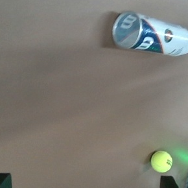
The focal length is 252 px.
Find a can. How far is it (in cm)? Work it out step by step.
Position in the image: (151, 35)
Opposite edges: (150, 51), (155, 19)
Size in pixels = √((155 − 150)² + (51 − 19)²) = 32 px
Actual size ≈ 6.8 cm
Depth = focal length × actual size ÷ size in pixels = 252 × 6.8 ÷ 32 = 53.5 cm
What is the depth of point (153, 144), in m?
0.80
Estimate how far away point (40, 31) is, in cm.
43.3
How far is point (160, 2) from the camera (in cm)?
59.5
